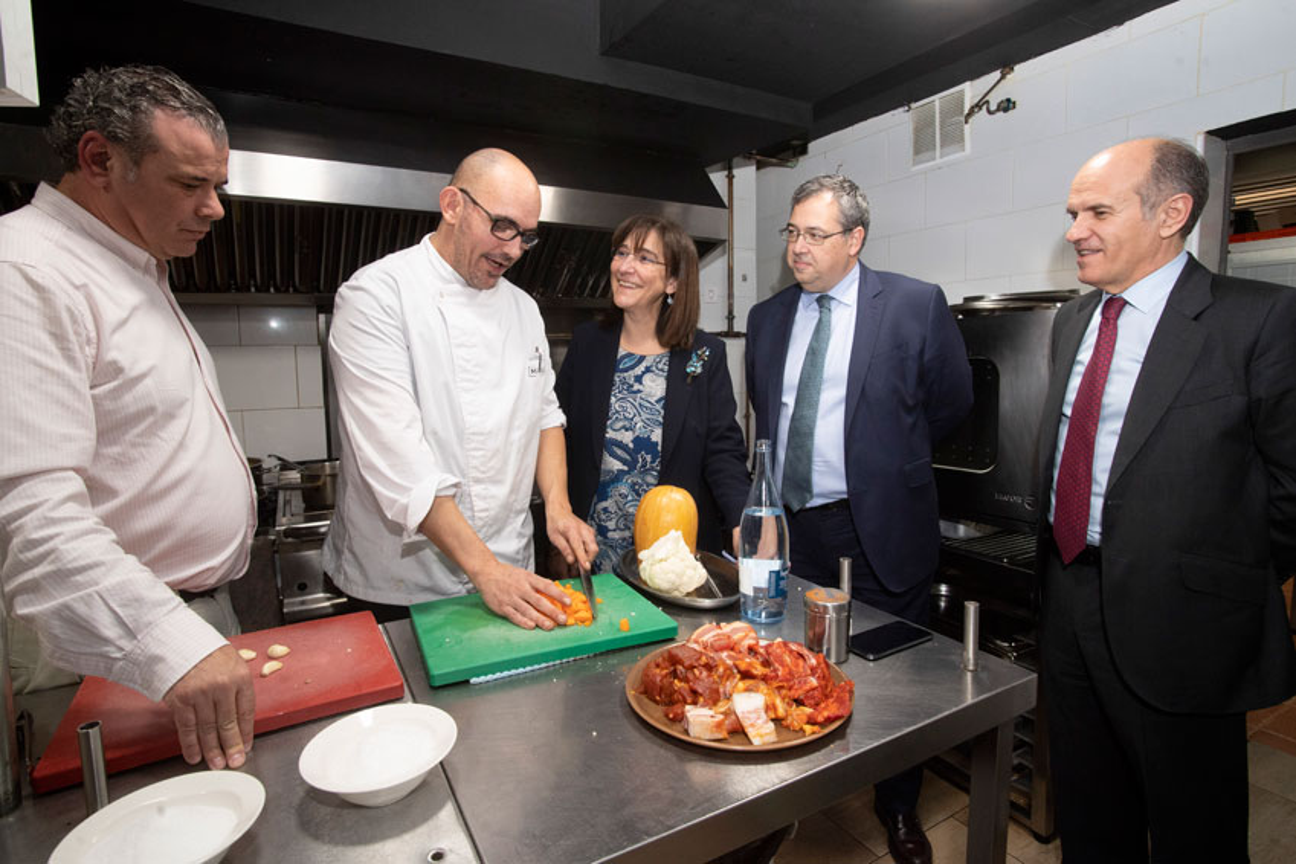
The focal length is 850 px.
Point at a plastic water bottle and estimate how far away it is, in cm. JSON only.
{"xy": [764, 547], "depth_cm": 149.8}
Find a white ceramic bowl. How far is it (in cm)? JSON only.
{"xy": [377, 753], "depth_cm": 95.8}
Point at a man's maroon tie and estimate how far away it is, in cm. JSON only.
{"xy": [1084, 440], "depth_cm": 160.0}
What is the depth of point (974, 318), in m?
2.21
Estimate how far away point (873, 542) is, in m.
1.89
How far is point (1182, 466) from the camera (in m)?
1.47
